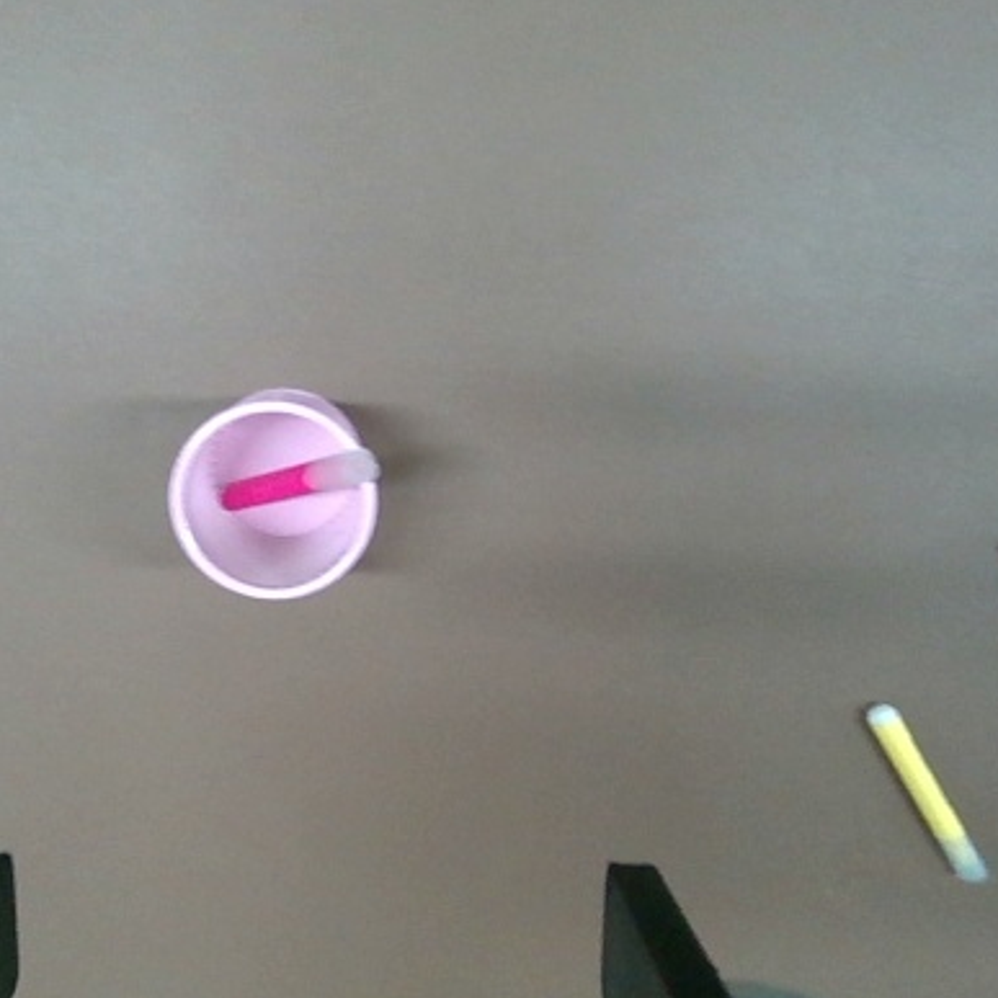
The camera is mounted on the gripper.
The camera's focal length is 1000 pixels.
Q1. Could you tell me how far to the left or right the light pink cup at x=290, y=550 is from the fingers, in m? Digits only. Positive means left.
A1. 0.033

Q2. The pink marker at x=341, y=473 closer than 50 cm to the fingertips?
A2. Yes

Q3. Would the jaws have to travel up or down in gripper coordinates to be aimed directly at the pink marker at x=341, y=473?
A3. up

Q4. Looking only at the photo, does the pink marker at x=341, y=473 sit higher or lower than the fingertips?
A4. Higher

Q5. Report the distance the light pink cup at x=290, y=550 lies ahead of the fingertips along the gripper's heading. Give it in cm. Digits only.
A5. 35.7

